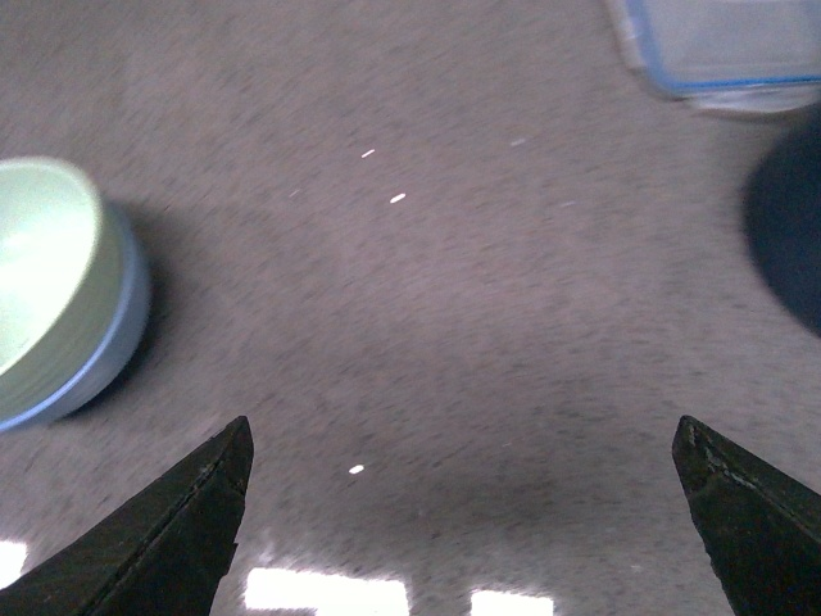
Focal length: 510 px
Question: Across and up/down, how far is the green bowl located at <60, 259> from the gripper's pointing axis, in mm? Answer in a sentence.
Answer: The in-plane displacement from the gripper axis to the green bowl located at <60, 259> amounts to 196mm left and 41mm down.

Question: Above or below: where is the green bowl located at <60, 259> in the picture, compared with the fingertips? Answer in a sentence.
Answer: In the picture, the green bowl located at <60, 259> is above the fingertips.

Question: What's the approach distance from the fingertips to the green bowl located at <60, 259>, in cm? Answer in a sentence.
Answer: To be level with the green bowl located at <60, 259>, the gripper must still advance 17.3cm.

